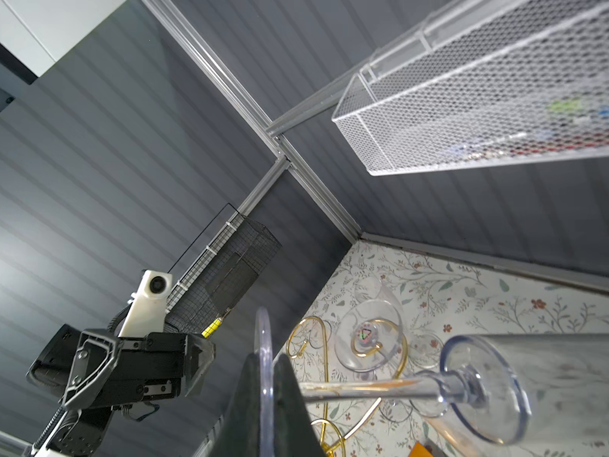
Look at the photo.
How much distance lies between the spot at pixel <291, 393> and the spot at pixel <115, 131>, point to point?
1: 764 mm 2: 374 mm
1
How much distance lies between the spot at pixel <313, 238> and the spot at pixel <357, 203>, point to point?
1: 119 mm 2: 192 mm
2
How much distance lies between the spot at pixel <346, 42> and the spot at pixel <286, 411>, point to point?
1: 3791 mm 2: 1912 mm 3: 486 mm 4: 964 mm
3
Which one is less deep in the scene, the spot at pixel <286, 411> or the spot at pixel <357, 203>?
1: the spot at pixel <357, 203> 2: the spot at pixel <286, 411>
2
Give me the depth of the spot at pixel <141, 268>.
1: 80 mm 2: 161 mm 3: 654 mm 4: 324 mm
3
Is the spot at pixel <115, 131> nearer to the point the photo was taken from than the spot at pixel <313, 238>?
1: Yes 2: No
1
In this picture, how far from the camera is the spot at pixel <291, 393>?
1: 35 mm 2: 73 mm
2
